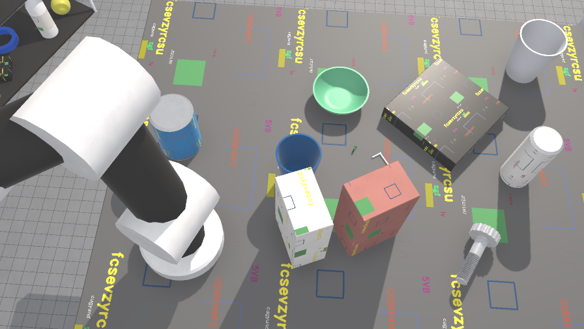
farther item, the spot at [324, 213] vs the bolt at [477, 249] ... The bolt at [477, 249].
nearer to lens (the spot at [322, 79] / the can at [176, 126]) ... The can at [176, 126].
depth order the cup at [298, 153] vs the spot at [158, 152] - farther ... The cup at [298, 153].
3D distance between the bolt at [477, 249] and the can at [176, 126] ... 526 mm.
closer to viewer the spot at [203, 107] vs the spot at [541, 164] ... The spot at [541, 164].
the spot at [445, 1] distance from lens ... 2038 mm.
estimated depth of the spot at [491, 126] ... 953 mm.
